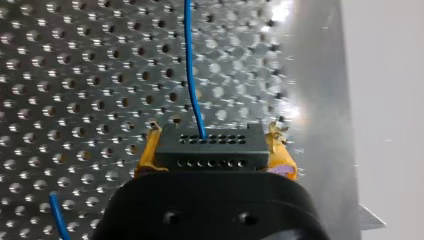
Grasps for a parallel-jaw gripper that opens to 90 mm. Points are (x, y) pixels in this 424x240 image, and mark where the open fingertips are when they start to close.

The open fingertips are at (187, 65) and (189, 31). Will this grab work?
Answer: No

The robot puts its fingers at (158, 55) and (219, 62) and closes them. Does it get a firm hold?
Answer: Yes

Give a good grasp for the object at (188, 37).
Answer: [[171, 48], [205, 48]]

